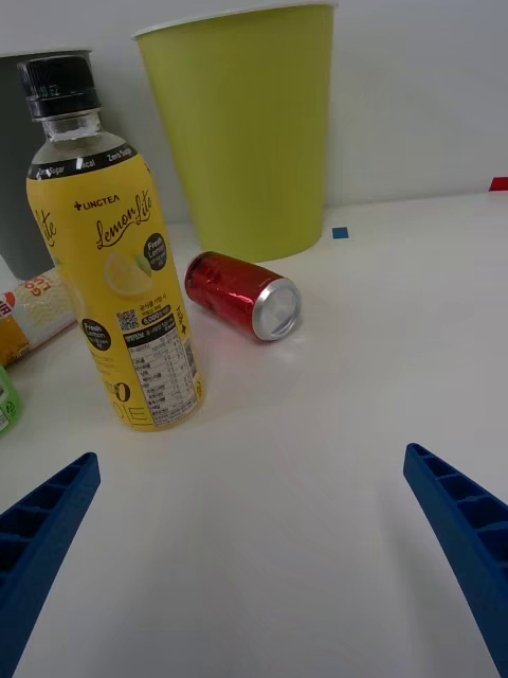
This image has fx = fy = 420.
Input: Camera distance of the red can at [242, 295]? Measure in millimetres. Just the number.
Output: 327
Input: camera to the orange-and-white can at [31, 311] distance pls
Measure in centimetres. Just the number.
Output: 35.6
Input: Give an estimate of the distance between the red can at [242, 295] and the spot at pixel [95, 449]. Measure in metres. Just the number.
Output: 0.154
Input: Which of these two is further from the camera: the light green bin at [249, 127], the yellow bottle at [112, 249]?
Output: light green bin
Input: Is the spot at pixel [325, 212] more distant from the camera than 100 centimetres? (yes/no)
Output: No.
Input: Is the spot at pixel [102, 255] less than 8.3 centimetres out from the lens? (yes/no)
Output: No.
